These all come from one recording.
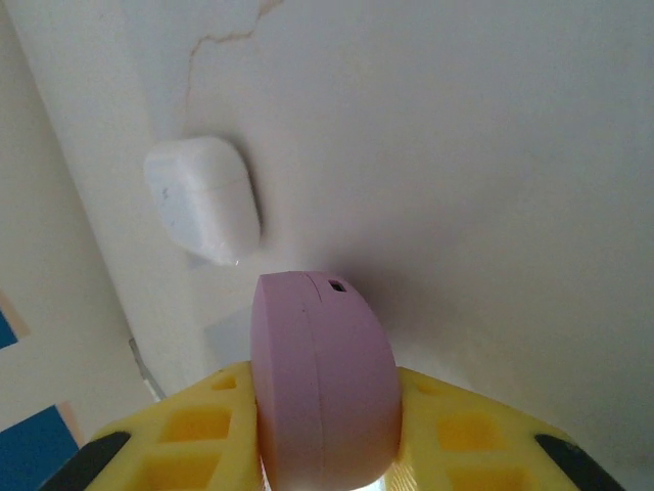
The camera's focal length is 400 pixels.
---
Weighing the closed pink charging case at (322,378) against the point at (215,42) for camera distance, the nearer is the closed pink charging case at (322,378).
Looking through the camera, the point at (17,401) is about 56 centimetres away.
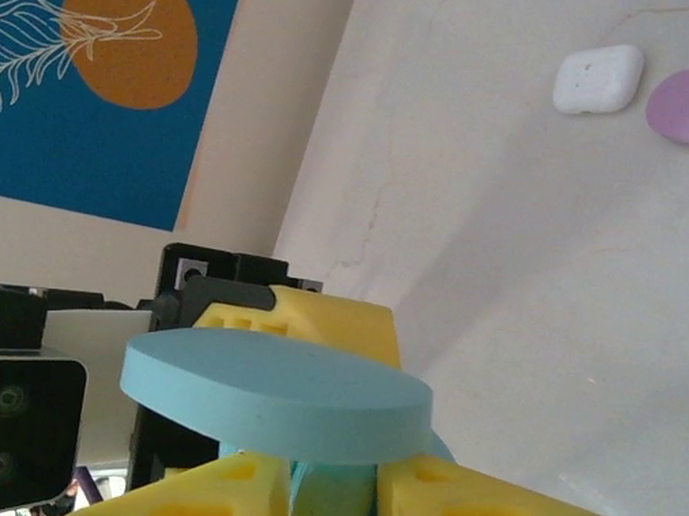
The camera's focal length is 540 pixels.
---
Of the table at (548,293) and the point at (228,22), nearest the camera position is the table at (548,293).
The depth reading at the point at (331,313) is 13 centimetres.
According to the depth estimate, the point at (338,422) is 7 centimetres from the camera.
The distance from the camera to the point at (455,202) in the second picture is 49 centimetres.
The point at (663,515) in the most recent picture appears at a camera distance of 31 centimetres.
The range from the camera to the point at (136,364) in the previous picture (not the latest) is 67 centimetres.
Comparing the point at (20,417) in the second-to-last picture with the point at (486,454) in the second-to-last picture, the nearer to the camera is the point at (486,454) in the second-to-last picture.
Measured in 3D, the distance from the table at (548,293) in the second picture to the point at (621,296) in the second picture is 5 centimetres.
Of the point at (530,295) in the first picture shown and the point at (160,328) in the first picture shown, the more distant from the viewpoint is the point at (160,328) in the first picture shown.
